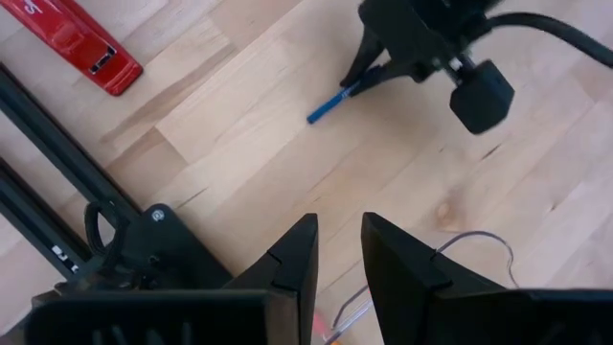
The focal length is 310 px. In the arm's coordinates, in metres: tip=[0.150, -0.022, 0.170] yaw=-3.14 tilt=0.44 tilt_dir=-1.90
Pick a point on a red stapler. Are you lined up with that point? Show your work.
Red stapler: at (56, 18)
Spot straight below the gripper: (291, 207)
Error right in the image ≈ -0.179 m
Error up in the image ≈ 0.141 m
Image right, in the arm's axes = (cos(yaw), sin(yaw)) = (cos(-3.14), sin(-3.14)) = (-1.000, -0.002)
Image up, in the arm's axes = (-sin(yaw), cos(yaw)) = (0.002, -1.000)
Move = error right × image right + error up × image up = -0.179 × (-1.000, -0.002) + 0.141 × (0.002, -1.000) = (0.179, -0.141) m
New position = tip + move = (0.150, -0.022) + (0.179, -0.141) = (0.329, -0.163) m
Distance to move = √(0.179² + (-0.141)²) = 0.228 m
Lined up (within 0.02 m)? 0.228 ≥ 0.02, so no
